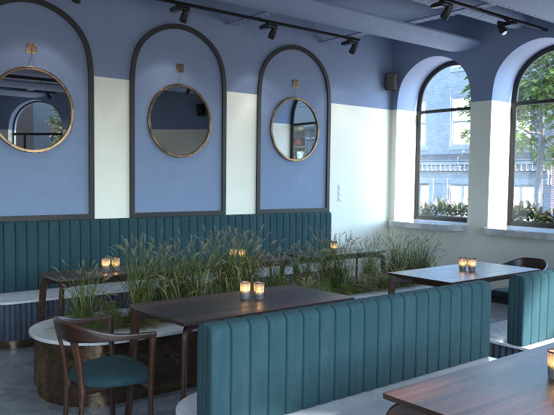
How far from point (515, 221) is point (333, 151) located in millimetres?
2677

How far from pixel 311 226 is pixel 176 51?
9.77 feet

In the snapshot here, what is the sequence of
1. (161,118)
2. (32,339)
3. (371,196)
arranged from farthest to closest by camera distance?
1. (371,196)
2. (161,118)
3. (32,339)

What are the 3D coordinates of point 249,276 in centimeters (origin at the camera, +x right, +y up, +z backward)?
(-25, -61, -565)

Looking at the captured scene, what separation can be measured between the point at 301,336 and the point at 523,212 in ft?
21.3

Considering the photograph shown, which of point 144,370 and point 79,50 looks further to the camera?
point 79,50

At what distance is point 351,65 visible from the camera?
933 cm

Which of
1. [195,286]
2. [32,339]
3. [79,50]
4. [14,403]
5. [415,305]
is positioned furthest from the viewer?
[79,50]

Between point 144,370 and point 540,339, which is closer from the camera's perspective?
point 144,370

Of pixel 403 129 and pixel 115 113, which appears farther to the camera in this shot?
pixel 403 129

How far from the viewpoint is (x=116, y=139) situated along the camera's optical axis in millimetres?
7082

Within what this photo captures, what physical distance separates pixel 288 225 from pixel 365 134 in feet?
6.60

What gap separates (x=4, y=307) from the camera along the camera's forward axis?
587cm

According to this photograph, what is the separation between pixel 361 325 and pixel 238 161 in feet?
16.2

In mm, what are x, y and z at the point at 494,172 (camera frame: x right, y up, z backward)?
(2930, 469, -8720)

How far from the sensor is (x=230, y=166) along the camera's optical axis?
26.5 feet

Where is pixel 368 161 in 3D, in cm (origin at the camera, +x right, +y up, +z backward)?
(137, 68, -966)

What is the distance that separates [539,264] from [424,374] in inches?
142

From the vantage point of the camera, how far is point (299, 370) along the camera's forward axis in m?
3.19

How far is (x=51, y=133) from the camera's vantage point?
6617mm

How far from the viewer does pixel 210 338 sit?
285 cm

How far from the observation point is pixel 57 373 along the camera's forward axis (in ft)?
14.6

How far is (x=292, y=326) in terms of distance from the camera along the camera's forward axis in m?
3.14
